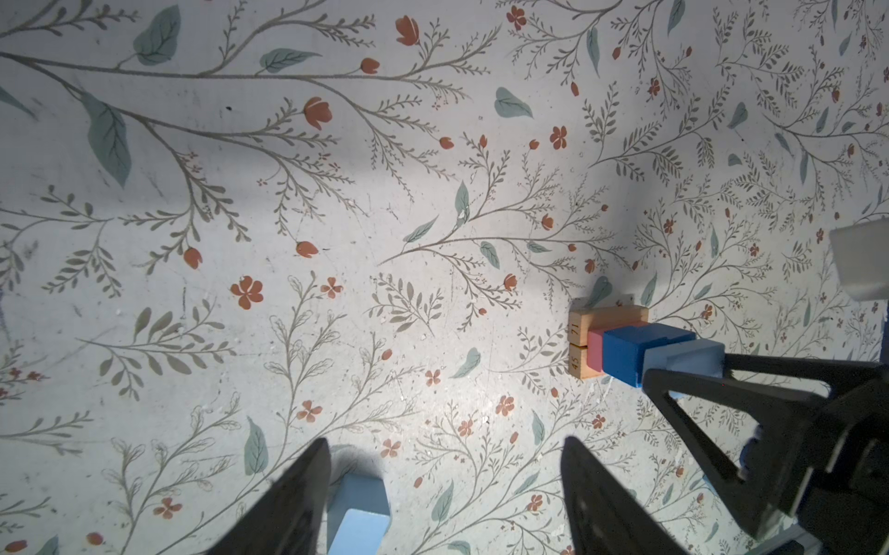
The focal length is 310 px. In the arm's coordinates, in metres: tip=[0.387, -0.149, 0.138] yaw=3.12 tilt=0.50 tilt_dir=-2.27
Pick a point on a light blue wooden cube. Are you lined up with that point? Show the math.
Light blue wooden cube: pixel (359, 517)
Going straight down, the gripper lands at: (380, 342)
Gap right in the image ≈ -0.018 m
Gap up in the image ≈ -0.092 m
Image right, in the arm's axes = (cos(yaw), sin(yaw)) = (cos(3.12), sin(3.12)) = (-1.000, 0.022)
Image up, in the arm's axes = (-sin(yaw), cos(yaw)) = (-0.022, -1.000)
Move = gap right * image right + gap up * image up = -0.018 * (-1.000, 0.022) + (-0.092) * (-0.022, -1.000) = (0.020, 0.092) m
New position = tip + move = (0.387, -0.149) + (0.020, 0.092) = (0.407, -0.057) m
Length of the move = sqrt(0.020^2 + 0.092^2) = 0.094 m
Lined up (within 0.02 m)? 0.094 >= 0.02, so no
